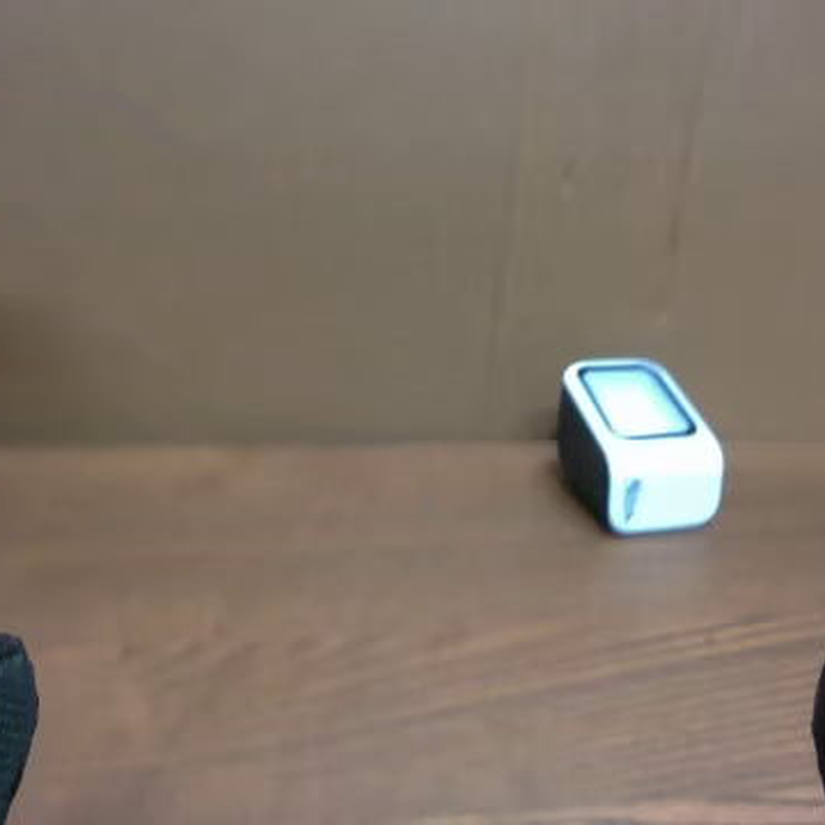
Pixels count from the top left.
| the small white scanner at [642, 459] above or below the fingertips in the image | above |
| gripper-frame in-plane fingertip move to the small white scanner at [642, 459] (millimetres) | right 156, down 179 |
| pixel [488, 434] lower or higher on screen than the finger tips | higher |
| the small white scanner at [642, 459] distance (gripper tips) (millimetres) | 442 |
